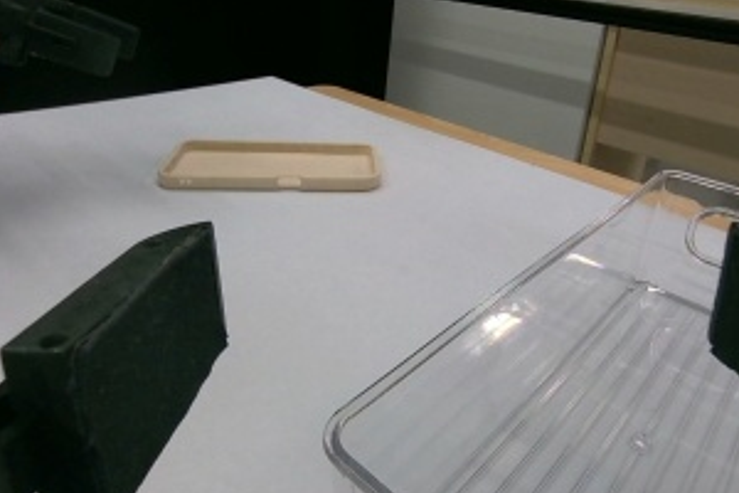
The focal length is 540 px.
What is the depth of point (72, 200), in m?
0.37
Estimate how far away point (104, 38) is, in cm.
29.7
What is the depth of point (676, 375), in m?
0.25
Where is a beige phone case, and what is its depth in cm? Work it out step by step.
Pixel: (309, 166)
Edge pixels: (166, 164), (378, 167)
Size in pixels = sqrt((378 - 166)^2 + (167 - 164)^2) = 212 px
Actual size: about 17.1 cm
Depth = focal length * actual size / size in pixels = 540 * 17.1 / 212 = 43.6 cm
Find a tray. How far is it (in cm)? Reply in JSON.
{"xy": [570, 400], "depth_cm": 23.1}
